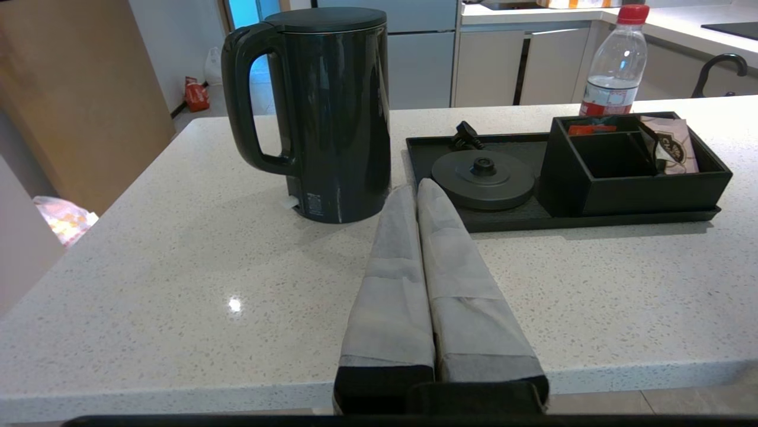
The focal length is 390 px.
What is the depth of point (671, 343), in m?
0.334
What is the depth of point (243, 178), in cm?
57.9
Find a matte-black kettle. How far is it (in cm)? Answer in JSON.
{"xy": [322, 43], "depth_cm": 36.3}
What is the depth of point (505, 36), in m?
1.829
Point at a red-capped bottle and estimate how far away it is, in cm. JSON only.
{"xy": [619, 60], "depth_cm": 49.5}
